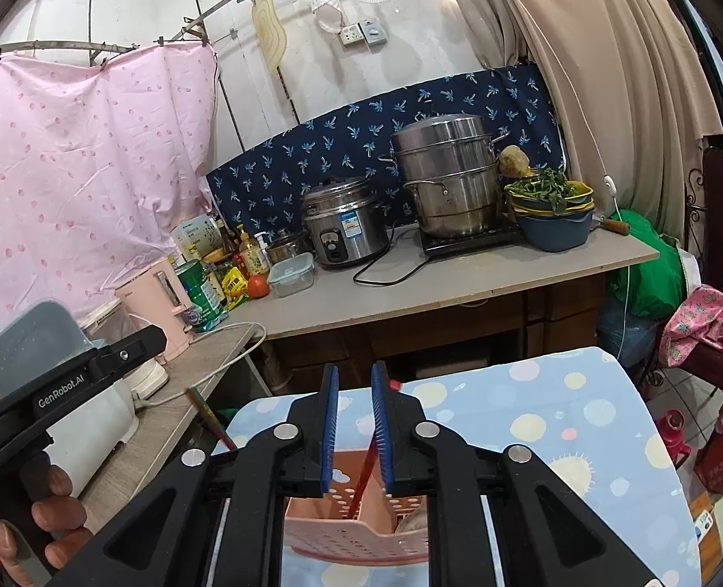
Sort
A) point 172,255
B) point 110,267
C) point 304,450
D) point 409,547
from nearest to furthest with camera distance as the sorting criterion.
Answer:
point 304,450, point 409,547, point 110,267, point 172,255

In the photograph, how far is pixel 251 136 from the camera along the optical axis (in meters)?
1.145

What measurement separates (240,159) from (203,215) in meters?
0.299

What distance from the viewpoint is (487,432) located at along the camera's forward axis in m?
0.330

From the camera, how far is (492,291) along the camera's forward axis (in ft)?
1.921

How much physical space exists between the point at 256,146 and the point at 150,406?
1.013 metres

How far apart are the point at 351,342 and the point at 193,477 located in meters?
0.791

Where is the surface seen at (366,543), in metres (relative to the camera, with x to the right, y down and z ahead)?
(0.006, 0.204, 0.183)

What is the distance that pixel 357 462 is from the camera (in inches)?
8.68

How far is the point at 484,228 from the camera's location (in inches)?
30.09

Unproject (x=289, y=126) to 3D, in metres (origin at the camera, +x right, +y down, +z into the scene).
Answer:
(-0.300, -0.712, 1.111)

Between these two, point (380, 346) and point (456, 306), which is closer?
point (456, 306)

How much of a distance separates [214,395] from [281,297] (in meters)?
0.363

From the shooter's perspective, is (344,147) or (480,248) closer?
(480,248)

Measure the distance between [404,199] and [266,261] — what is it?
58.4 cm

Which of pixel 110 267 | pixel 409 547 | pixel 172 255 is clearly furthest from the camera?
pixel 172 255

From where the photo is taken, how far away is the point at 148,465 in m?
0.337

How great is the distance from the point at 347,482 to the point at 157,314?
26.09 inches

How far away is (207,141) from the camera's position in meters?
1.088

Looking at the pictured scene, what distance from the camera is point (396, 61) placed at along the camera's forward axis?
3.088 ft

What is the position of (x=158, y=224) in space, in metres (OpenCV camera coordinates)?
(-0.756, -0.262, 0.919)

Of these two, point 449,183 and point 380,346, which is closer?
point 449,183

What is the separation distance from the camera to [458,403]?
0.394m
